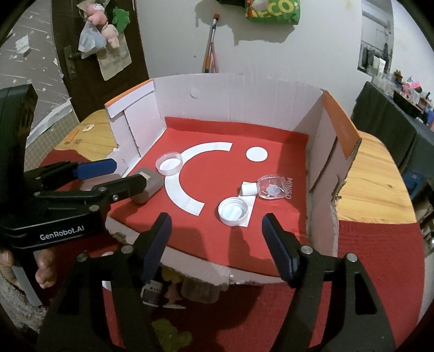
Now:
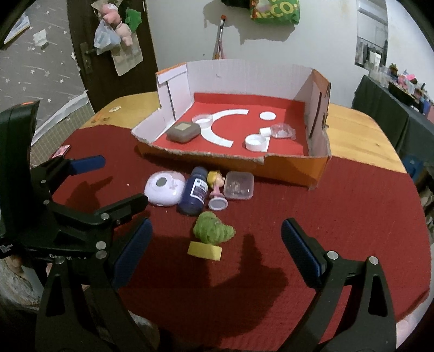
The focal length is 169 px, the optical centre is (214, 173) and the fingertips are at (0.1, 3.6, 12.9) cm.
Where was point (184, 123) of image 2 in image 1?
[143, 172]
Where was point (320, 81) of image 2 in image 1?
[336, 115]
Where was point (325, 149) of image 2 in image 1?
[331, 240]
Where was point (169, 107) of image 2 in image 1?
[130, 142]
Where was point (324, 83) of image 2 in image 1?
[345, 128]
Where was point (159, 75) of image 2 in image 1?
[110, 106]
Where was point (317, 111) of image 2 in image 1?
[327, 162]
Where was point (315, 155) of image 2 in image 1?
[316, 235]
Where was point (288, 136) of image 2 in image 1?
[281, 195]
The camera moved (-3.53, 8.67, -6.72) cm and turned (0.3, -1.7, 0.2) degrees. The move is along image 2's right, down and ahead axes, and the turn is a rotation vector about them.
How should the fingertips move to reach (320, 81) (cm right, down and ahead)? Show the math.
Match in image 1: (336, 115)
Lens distortion: too large to triangulate
Depth: about 18.6 cm
Right of the camera: about 15.8 cm
Down from the camera: about -13.8 cm
From the fingertips = (right, down, depth) - fingertips = (15.8, -13.8, 18.6) - (0.1, 3.6, 12.9) = (15.7, -17.4, 5.7) cm
Is that point where the fingertips would close? no
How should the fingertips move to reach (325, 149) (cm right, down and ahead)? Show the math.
Match in image 1: (331, 240)
Lens distortion: too large to triangulate
Depth: about 16.3 cm
Right of the camera: about 12.8 cm
Down from the camera: about -2.8 cm
From the fingertips = (right, down, depth) - fingertips = (12.8, -2.8, 16.3) - (0.1, 3.6, 12.9) = (12.7, -6.4, 3.4) cm
Is that point where the fingertips would close? no
